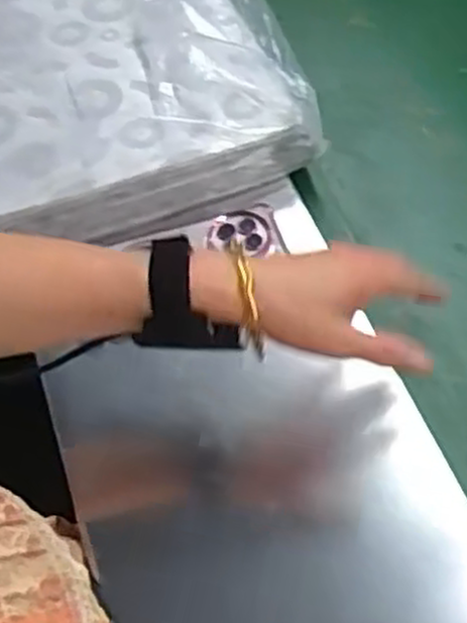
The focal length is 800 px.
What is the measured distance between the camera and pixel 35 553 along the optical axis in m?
0.306

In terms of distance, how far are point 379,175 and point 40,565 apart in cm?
50.0

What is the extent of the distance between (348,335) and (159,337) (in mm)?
130

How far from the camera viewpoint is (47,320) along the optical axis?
1.410ft

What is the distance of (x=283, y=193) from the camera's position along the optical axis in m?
0.684

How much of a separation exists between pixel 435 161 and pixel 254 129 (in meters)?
0.186

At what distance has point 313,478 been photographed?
0.554 metres

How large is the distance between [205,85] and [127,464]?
1.030 ft

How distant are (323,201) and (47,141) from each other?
0.762ft

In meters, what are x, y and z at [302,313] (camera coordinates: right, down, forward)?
(0.038, 0.001, 0.430)

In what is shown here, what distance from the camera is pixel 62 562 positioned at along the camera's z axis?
1.040ft

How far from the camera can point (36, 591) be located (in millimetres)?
294

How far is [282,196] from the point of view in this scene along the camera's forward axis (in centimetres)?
68.5

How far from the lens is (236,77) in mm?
658

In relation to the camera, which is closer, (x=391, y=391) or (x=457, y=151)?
(x=391, y=391)

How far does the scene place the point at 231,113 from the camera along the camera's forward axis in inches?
25.58

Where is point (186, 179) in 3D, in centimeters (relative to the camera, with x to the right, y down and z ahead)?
(-3.7, -10.6, 63.5)

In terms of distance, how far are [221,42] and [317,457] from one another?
36.0 cm

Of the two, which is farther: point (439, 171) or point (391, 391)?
point (439, 171)

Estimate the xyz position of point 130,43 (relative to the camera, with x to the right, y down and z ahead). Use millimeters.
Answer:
(-90, -238, 709)
